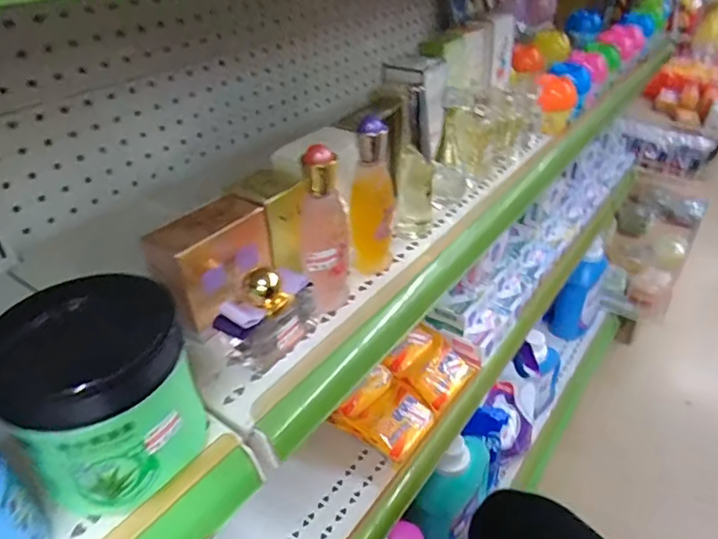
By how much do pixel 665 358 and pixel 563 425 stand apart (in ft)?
1.206

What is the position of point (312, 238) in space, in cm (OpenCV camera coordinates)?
(-3.4, -2.3, 39.7)

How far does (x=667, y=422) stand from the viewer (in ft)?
5.570

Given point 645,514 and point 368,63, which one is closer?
point 368,63

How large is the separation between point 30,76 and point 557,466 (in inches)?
67.80

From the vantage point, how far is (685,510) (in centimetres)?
174.9

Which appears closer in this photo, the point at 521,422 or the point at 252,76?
the point at 252,76

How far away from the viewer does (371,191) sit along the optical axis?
1.446 ft

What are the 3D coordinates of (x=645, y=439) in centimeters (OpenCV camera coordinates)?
(91.8, 54.4, 171.0)

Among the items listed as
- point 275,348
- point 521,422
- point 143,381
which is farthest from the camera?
point 521,422

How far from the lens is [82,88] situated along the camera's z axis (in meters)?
0.535

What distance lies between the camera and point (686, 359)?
5.309 feet

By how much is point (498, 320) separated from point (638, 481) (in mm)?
1301

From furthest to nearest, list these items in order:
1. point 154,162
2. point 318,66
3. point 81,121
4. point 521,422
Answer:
point 521,422
point 318,66
point 154,162
point 81,121

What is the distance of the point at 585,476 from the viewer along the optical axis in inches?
67.05

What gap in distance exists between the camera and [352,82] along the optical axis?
90.6cm

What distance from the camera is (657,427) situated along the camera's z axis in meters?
1.702

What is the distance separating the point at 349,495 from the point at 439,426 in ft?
0.464

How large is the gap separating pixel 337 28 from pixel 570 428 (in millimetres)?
1379

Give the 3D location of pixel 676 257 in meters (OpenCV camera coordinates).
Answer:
(0.988, -0.039, 1.660)

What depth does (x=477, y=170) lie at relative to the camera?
0.607 m

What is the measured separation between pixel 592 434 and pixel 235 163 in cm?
146.1

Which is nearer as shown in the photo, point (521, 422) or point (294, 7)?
point (294, 7)
